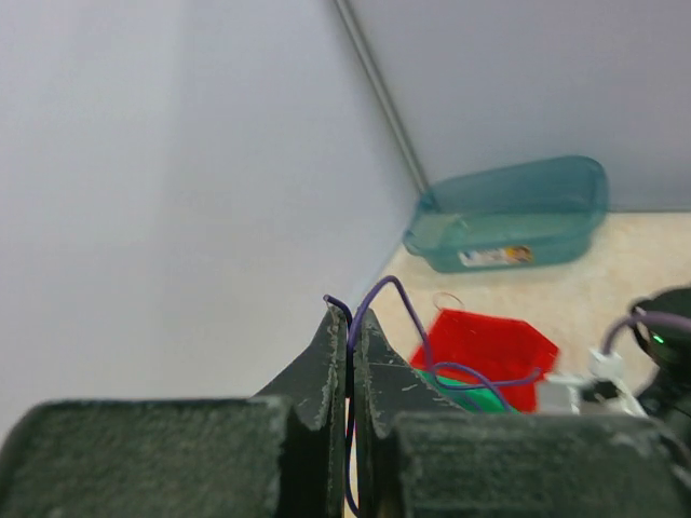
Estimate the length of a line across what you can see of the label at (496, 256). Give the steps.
Physical size ≈ 12.6 cm
Endpoints: (460, 259), (532, 254)
Size in the image = √((532 - 460)² + (259 - 254)²) = 72 px
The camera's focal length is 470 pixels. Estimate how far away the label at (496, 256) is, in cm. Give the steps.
Distance = focal length · physical size / size in the image = 470 · 12.6 / 72 = 82.2 cm
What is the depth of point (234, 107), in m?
0.78
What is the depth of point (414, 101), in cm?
101.3
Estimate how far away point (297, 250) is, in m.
0.90
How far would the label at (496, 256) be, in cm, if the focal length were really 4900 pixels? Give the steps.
Distance = focal length · physical size / size in the image = 4900 · 12.6 / 72 = 857.5 cm
